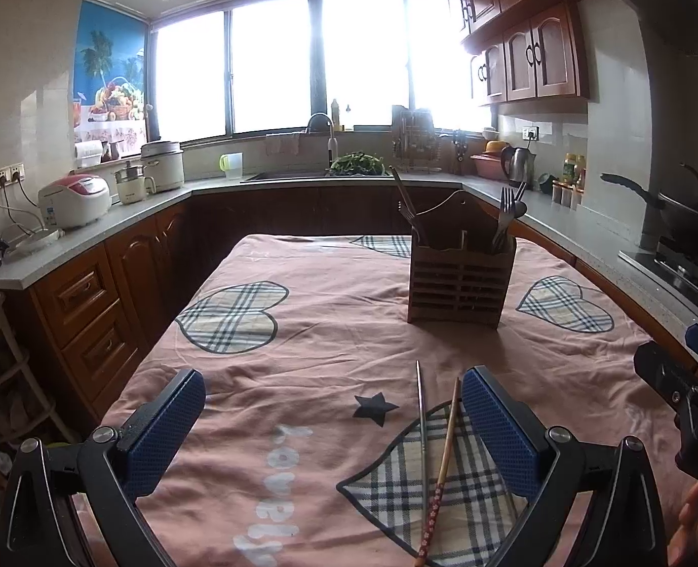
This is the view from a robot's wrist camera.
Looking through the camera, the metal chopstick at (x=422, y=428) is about 0.28 meters away.
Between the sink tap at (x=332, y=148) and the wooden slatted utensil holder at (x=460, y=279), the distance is 1.63 meters.
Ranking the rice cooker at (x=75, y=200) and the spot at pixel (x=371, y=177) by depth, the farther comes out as the spot at pixel (x=371, y=177).
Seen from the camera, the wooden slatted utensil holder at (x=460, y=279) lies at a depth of 0.41 meters.
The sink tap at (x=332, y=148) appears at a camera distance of 1.79 meters.
